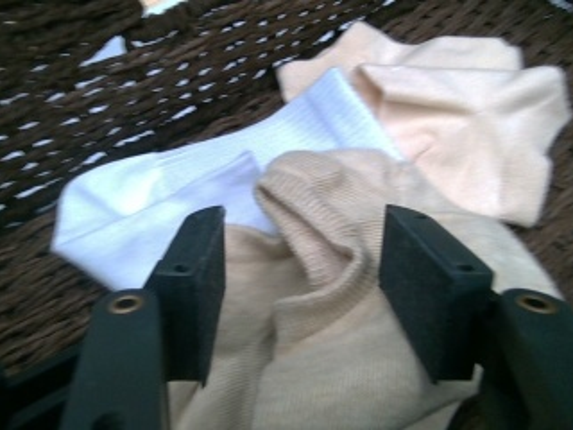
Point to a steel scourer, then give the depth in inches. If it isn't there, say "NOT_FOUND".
NOT_FOUND
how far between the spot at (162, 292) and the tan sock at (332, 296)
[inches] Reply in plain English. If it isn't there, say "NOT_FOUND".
Best guess: 1.9 inches.
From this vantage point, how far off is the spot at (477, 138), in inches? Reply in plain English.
I'd estimate 7.0 inches.
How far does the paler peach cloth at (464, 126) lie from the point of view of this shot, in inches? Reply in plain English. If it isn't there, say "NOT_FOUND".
Estimated at 7.0 inches.
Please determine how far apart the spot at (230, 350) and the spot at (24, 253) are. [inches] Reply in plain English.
About 4.6 inches, straight-line.
